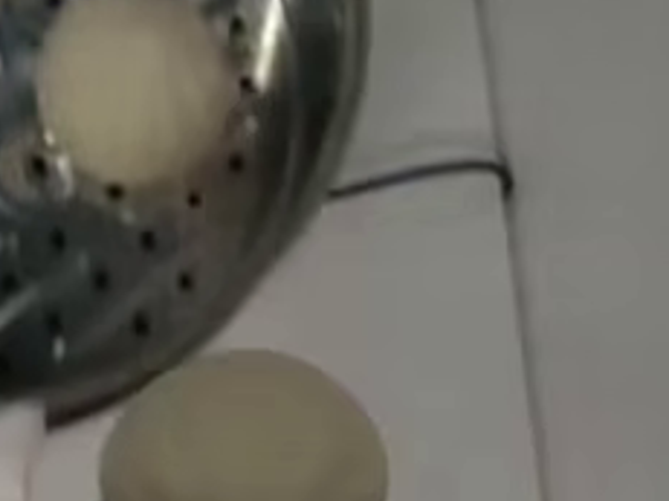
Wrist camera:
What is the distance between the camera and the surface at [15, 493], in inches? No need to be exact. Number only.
11

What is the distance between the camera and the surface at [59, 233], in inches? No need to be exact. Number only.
14

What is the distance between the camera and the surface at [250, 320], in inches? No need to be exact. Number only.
20

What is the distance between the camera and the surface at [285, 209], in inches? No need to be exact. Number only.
13

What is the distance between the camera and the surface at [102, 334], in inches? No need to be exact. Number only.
14

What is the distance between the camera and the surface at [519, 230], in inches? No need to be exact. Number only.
23

